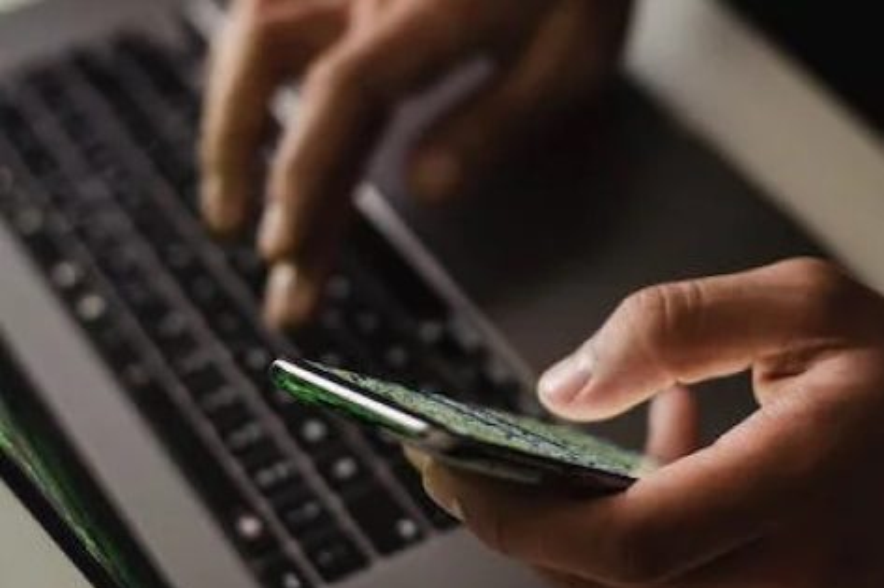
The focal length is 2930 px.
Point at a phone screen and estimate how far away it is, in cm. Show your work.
Location: (477, 424)
Edges: (275, 372), (649, 465)
Apparent size = √((649 - 275)² + (465 - 372)²) = 385 px
Real size ≈ 9.0 cm
Depth = focal length · real size / apparent size = 2930 · 9.0 / 385 = 68.5 cm
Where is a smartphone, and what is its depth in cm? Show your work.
Location: (466, 432)
Edges: (271, 376), (645, 473)
Apparent size = √((645 - 271)² + (473 - 376)²) = 386 px
Real size ≈ 8.5 cm
Depth = focal length · real size / apparent size = 2930 · 8.5 / 386 = 64.5 cm
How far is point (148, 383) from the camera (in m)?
0.863
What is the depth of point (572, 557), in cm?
71.4
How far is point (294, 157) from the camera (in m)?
0.906
